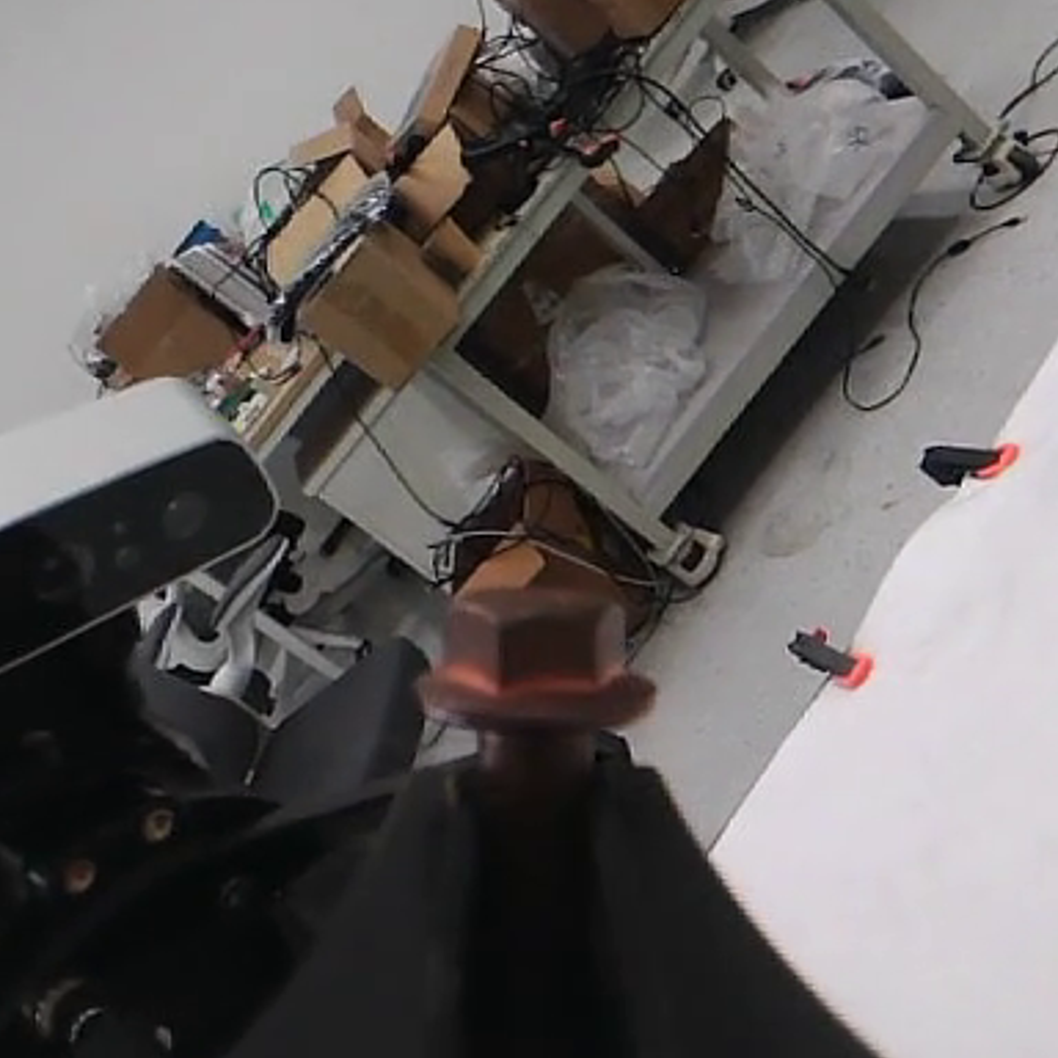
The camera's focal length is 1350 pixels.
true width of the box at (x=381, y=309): 0.18 m
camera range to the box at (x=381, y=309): 1.97 m
